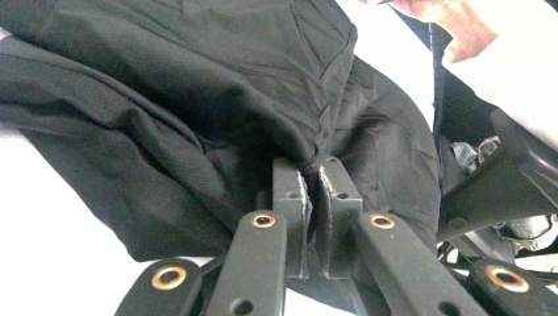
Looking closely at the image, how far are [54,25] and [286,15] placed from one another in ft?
0.47

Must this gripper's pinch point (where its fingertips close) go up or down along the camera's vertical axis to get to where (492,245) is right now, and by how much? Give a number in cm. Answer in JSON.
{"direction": "down", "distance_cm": 24.0}

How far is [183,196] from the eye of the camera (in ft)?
0.29

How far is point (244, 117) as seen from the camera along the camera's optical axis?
0.361 feet

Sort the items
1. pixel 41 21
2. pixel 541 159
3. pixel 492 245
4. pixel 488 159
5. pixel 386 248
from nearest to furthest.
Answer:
pixel 386 248 < pixel 41 21 < pixel 541 159 < pixel 488 159 < pixel 492 245

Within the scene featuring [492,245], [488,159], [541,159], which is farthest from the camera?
[492,245]

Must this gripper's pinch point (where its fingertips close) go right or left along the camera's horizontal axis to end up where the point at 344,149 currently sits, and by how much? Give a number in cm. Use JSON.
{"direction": "right", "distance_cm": 3.1}

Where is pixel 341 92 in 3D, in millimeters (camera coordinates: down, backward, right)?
(-44, -194, 42)

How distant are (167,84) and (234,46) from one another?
0.07 metres

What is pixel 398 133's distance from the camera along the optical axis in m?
0.21

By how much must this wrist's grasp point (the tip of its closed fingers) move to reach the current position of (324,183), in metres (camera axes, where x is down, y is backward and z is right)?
(0.000, 0.025, 0.004)

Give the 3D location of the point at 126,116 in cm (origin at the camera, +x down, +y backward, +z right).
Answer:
(-1.3, -8.8, -4.7)

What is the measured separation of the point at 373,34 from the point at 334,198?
273 mm

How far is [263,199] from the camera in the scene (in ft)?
0.30

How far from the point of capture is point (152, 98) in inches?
3.83

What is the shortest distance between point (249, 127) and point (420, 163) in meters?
0.15

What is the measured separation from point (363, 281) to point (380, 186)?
108mm

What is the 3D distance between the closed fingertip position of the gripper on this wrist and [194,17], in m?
0.10

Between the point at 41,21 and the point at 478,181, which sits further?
the point at 478,181

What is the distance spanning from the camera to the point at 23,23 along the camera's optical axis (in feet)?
0.28

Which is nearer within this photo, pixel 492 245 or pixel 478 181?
pixel 478 181

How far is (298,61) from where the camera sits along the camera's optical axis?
18.2cm

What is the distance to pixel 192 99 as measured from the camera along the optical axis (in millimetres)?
102

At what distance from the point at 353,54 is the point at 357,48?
48mm

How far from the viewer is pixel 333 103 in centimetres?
18.4

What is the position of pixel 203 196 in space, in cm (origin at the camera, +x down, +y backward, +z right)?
(1.2, -9.1, -2.4)

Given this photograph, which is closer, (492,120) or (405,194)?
(405,194)
